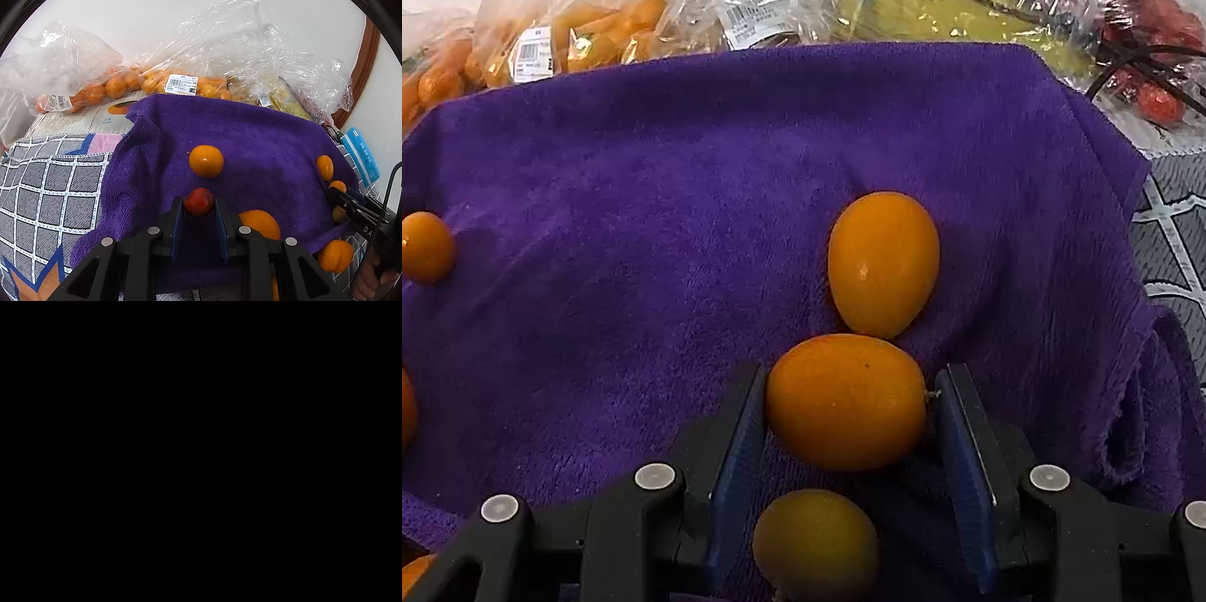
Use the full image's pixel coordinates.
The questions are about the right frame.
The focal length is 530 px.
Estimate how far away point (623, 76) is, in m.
0.218
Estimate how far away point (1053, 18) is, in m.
0.218
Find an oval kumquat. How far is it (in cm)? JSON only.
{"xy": [845, 403], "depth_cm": 10.5}
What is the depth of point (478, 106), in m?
0.228
